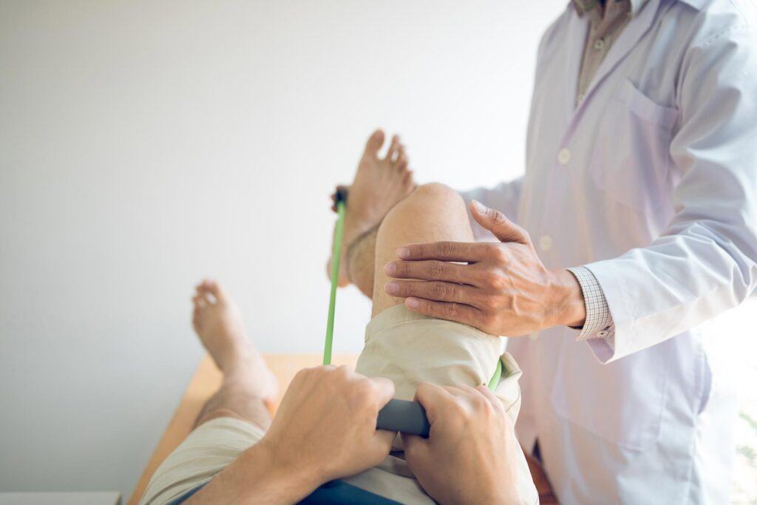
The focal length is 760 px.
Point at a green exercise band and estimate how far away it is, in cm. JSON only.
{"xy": [334, 276], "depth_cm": 91.2}
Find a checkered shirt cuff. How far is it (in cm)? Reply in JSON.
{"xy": [593, 307], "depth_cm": 78.5}
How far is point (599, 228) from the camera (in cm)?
100.5
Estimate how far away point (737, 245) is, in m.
0.818
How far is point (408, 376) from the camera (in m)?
0.730
